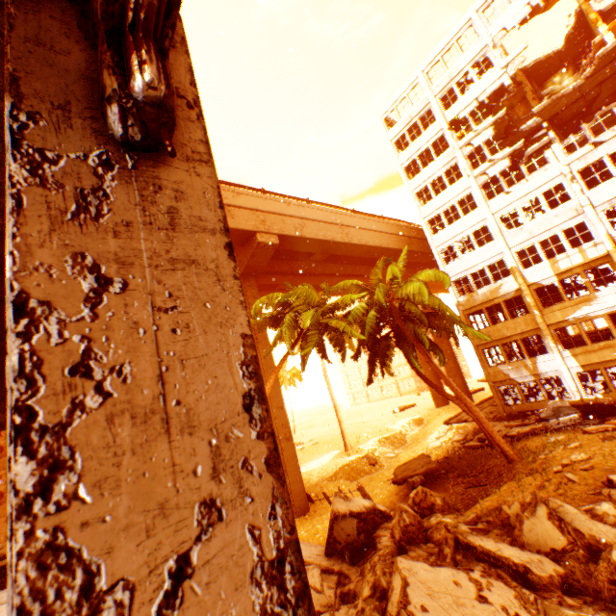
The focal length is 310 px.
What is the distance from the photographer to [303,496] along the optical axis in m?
19.2

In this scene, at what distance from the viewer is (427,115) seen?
29.0 metres

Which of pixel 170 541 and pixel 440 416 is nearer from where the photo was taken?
pixel 170 541

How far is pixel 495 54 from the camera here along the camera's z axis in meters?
22.8

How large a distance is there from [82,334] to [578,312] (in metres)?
26.3

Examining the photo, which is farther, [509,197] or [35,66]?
[509,197]

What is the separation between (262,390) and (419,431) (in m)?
34.1

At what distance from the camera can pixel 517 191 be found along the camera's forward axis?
22.2 metres

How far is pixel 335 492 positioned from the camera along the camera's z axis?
25.6 ft

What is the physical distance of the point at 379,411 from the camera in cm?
5775

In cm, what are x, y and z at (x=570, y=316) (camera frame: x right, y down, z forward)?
(1720, 54, 2020)

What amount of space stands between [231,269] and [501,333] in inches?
1062

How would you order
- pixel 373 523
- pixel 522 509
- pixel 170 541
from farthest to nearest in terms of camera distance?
1. pixel 373 523
2. pixel 522 509
3. pixel 170 541

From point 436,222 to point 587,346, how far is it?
51.0ft

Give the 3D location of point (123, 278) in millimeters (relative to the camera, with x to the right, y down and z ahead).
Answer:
(-515, -82, 860)

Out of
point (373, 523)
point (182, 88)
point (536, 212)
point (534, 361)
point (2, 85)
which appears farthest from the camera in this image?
point (536, 212)

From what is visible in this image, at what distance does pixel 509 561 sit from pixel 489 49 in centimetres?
3177

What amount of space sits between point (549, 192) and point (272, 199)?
20.9 m

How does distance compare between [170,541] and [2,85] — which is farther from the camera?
[2,85]

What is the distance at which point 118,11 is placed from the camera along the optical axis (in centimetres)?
91

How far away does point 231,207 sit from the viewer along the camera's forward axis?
63.9 feet

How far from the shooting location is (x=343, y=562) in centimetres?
691

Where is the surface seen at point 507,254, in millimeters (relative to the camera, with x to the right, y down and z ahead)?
(14792, -3957, 22812)
